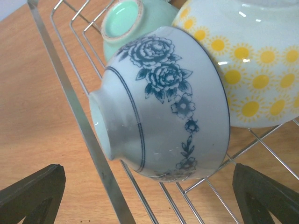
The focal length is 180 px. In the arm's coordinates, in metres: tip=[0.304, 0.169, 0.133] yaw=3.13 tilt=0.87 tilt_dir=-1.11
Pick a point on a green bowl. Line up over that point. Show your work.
Green bowl: pixel (133, 19)
Spot straight below the gripper: (159, 174)
Offset right in the image ≈ -0.036 m
Offset up in the image ≈ 0.146 m
Image right, in the arm's axes = (cos(yaw), sin(yaw)) = (cos(3.13), sin(3.13)) = (-1.000, 0.012)
Image up, in the arm's axes = (-sin(yaw), cos(yaw)) = (-0.012, -1.000)
Move = offset right · image right + offset up · image up = -0.036 · (-1.000, 0.012) + 0.146 · (-0.012, -1.000) = (0.034, -0.146) m
Target = tip + move = (0.304, 0.169) + (0.034, -0.146) = (0.338, 0.023) m
Length of the move = √(0.034² + (-0.146)²) = 0.150 m
Lined up to begin with (within 0.02 m)? 0.150 ≥ 0.02, so no
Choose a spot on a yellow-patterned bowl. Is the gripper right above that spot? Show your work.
Yellow-patterned bowl: pixel (253, 69)
Spot straight below the gripper: (159, 174)
Offset right in the image ≈ 0.055 m
Offset up in the image ≈ 0.055 m
Image right, in the arm's axes = (cos(yaw), sin(yaw)) = (cos(3.13), sin(3.13)) = (-1.000, 0.012)
Image up, in the arm's axes = (-sin(yaw), cos(yaw)) = (-0.012, -1.000)
Move = offset right · image right + offset up · image up = 0.055 · (-1.000, 0.012) + 0.055 · (-0.012, -1.000) = (-0.056, -0.054) m
Target = tip + move = (0.304, 0.169) + (-0.056, -0.054) = (0.248, 0.115) m
Length of the move = √((-0.056)² + (-0.054)²) = 0.078 m
Lined up (within 0.02 m)? 0.078 ≥ 0.02, so no
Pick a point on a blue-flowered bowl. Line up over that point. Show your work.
Blue-flowered bowl: pixel (163, 116)
Spot straight below the gripper: (159, 174)
Offset right in the image ≈ 0.012 m
Offset up in the image ≈ 0.029 m
Image right, in the arm's axes = (cos(yaw), sin(yaw)) = (cos(3.13), sin(3.13)) = (-1.000, 0.012)
Image up, in the arm's axes = (-sin(yaw), cos(yaw)) = (-0.012, -1.000)
Move = offset right · image right + offset up · image up = 0.012 · (-1.000, 0.012) + 0.029 · (-0.012, -1.000) = (-0.012, -0.029) m
Target = tip + move = (0.304, 0.169) + (-0.012, -0.029) = (0.292, 0.140) m
Length of the move = √((-0.012)² + (-0.029)²) = 0.031 m
Lined up to begin with (within 0.02 m)? 0.031 ≥ 0.02, so no
